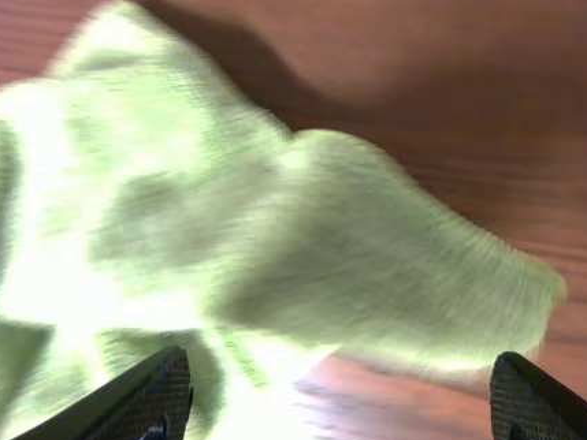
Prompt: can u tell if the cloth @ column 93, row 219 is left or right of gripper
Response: Left.

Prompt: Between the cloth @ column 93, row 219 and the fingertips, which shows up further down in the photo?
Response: The fingertips.

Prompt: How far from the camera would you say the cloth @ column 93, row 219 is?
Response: ~19.2 centimetres.

